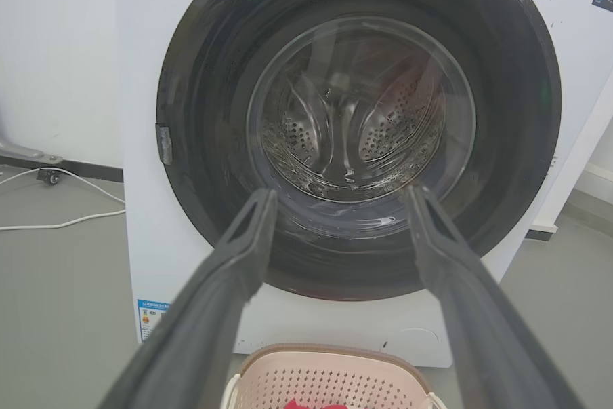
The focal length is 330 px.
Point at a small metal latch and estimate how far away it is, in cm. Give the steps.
Pixel: (164, 142)
Opposite edges: (162, 125), (167, 165)
Size in the image = √((167 - 162)² + (165 - 125)²) = 40 px
Actual size ≈ 4.8 cm
Distance = focal length × actual size / size in the image = 330 × 4.8 / 40 = 39.6 cm
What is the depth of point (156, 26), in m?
0.365
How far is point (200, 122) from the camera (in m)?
0.399
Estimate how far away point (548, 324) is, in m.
0.900
